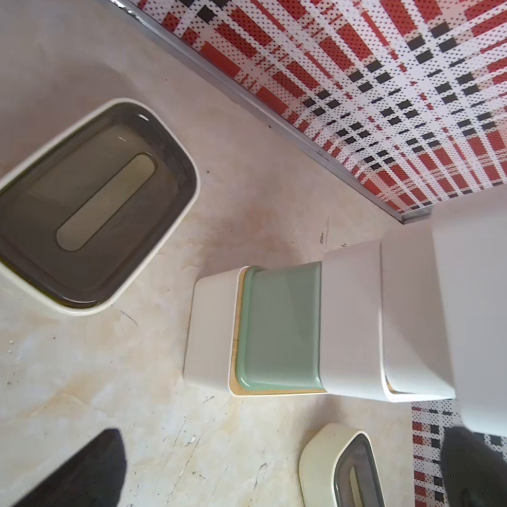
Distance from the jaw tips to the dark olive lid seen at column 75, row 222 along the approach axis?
20.2 cm
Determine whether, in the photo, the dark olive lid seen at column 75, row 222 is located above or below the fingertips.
above
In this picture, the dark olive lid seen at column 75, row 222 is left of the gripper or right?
left
